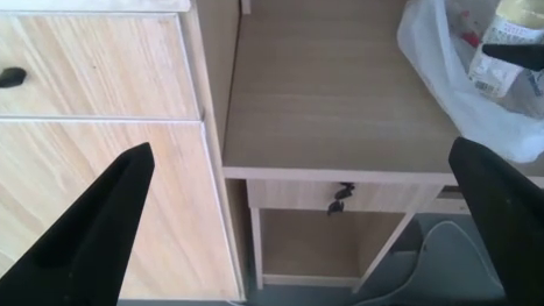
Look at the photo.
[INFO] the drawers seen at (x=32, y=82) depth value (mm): 366
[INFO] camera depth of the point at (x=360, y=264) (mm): 1019
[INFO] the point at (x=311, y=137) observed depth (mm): 542
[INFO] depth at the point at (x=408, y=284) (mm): 1124
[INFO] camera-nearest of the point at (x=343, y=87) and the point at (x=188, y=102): point at (x=188, y=102)
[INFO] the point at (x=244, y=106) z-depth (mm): 572
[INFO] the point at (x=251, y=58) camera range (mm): 632
